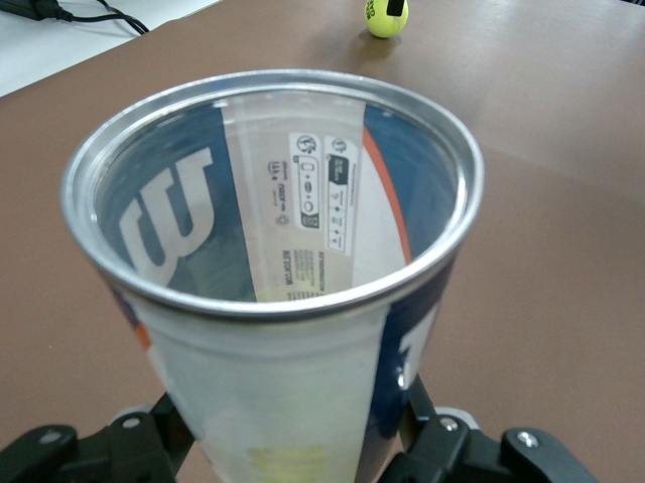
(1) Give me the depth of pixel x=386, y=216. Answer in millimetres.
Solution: Seen from the camera, pixel x=386, y=216 lies at a depth of 146 mm.
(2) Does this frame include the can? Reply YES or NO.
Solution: YES
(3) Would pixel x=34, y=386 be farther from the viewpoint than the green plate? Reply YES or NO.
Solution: I can't see the green plate here.
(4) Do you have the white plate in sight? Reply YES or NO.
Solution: NO
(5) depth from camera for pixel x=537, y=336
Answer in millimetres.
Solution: The range from the camera to pixel x=537, y=336 is 295 mm.
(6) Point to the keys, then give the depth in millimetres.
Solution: This photo doesn't show any keys.
